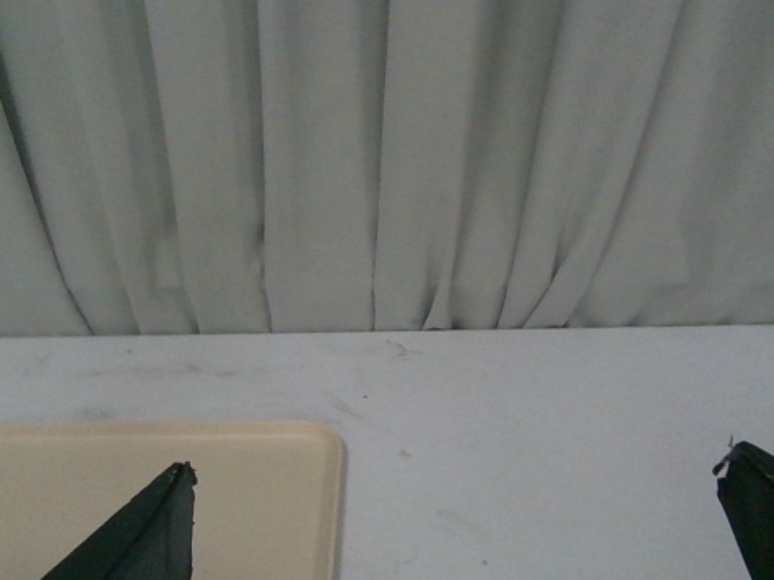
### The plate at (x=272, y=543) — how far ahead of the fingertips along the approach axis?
209 mm

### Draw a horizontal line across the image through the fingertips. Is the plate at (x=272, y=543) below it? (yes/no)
yes

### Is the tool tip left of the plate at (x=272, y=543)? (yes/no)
no

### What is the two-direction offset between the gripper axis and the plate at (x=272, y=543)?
left 77 mm and down 258 mm

